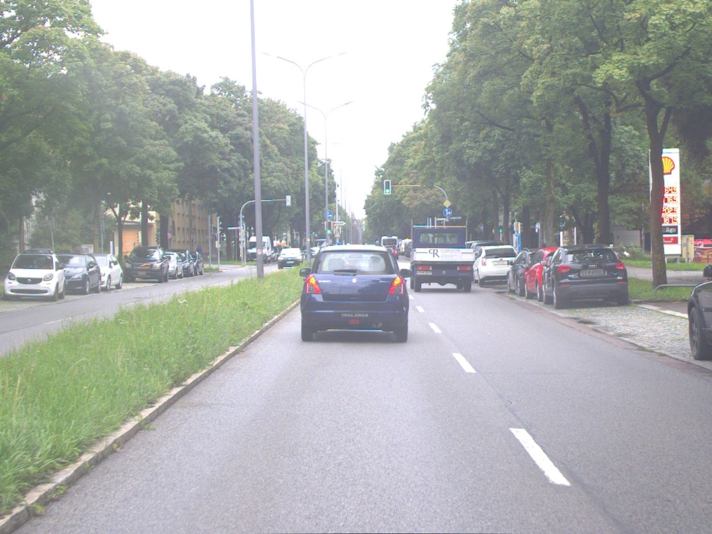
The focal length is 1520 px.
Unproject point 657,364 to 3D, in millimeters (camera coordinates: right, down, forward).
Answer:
(3909, 1255, 19687)

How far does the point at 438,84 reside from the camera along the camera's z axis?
199ft

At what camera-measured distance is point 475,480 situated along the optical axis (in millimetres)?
10008

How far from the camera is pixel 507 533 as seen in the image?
26.6ft

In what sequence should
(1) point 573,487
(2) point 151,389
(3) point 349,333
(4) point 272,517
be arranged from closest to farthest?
(4) point 272,517 < (1) point 573,487 < (2) point 151,389 < (3) point 349,333

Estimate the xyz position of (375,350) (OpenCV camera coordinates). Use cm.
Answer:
(28, 119, 2185)

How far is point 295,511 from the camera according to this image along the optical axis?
8.64 metres

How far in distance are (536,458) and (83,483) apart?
11.2 ft

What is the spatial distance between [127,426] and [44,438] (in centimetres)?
234

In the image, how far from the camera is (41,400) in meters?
10.7

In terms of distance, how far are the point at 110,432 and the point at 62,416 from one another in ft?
1.65

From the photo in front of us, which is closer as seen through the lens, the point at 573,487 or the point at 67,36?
the point at 573,487

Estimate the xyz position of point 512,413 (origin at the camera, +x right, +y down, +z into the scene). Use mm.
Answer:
(1451, 1348, 14080)

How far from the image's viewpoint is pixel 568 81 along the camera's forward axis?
4084 centimetres

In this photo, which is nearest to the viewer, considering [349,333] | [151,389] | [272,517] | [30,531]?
[30,531]

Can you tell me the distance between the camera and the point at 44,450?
9.05 m

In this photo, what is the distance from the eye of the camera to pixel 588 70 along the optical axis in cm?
4068

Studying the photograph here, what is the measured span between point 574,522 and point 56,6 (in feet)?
141

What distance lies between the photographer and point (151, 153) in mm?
72968

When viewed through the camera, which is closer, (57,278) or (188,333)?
(188,333)

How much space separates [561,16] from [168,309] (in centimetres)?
1901

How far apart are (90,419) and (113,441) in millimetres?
348

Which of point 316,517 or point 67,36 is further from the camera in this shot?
point 67,36
